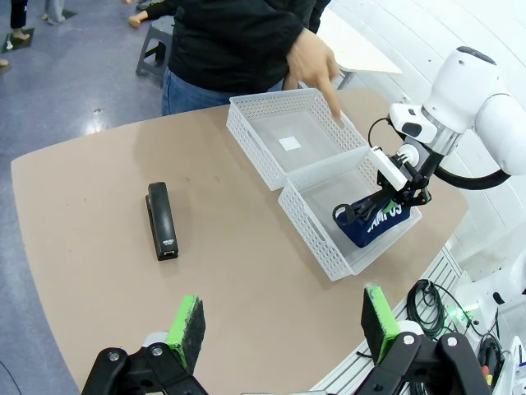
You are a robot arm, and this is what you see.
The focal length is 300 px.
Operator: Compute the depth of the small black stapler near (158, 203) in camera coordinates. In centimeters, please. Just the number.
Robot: 42.6
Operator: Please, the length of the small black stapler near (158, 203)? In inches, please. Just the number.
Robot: 4.7
